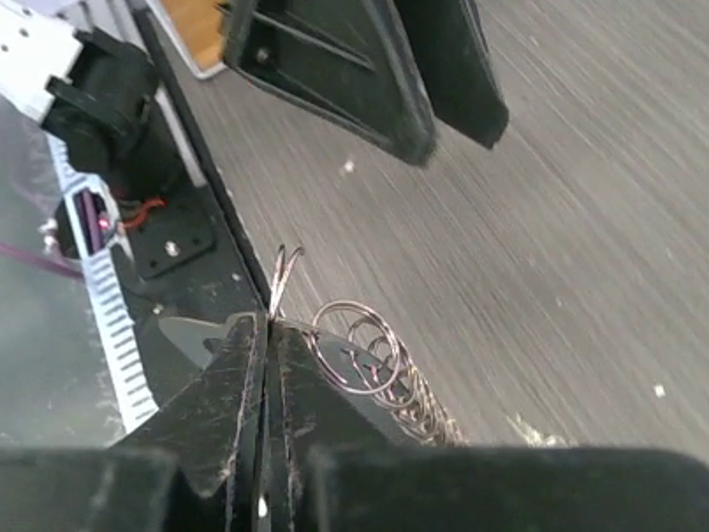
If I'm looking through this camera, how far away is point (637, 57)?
554 millimeters.

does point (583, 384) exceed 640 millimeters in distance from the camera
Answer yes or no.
No.

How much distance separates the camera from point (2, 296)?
576 millimeters.

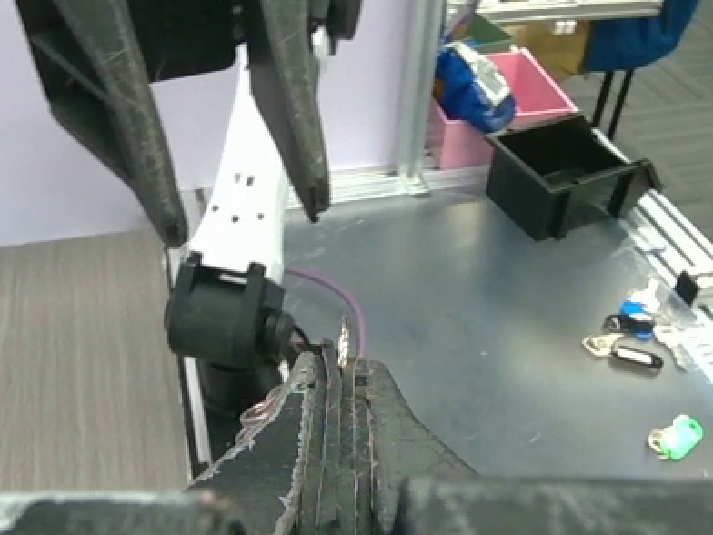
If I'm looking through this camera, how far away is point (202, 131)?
791 millimeters.

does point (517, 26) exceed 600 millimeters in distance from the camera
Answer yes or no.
Yes.

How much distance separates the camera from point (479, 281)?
740 millimeters.

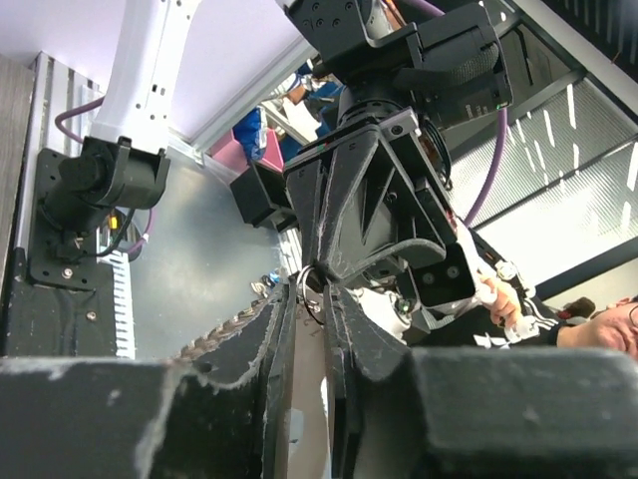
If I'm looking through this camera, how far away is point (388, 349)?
80 millimeters.

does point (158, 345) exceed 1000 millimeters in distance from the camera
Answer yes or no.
No.

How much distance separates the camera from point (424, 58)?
261 millimeters.

